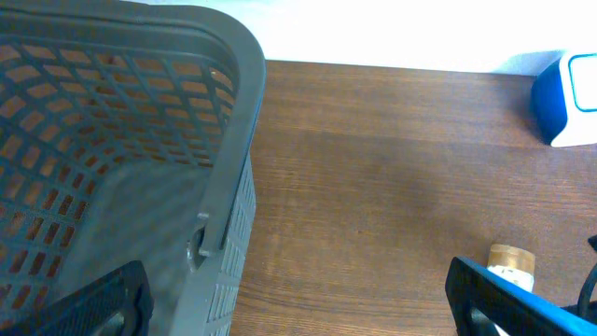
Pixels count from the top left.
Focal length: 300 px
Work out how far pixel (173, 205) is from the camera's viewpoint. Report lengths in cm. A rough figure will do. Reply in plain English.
The distance from the camera to pixel (173, 205) is 45 cm.
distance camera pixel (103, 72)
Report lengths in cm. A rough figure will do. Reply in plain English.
Along the camera's viewing axis, pixel (103, 72) is 29 cm out.
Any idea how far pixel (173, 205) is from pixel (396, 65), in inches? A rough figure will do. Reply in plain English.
The estimated distance from pixel (396, 65) to pixel (173, 205) is 18 in.
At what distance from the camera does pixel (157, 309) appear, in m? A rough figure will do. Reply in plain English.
The camera is separated from pixel (157, 309) by 0.39 m.
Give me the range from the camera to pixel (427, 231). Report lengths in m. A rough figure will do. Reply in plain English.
The distance from the camera to pixel (427, 231) is 0.43 m.
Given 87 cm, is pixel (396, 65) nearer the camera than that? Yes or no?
Yes.
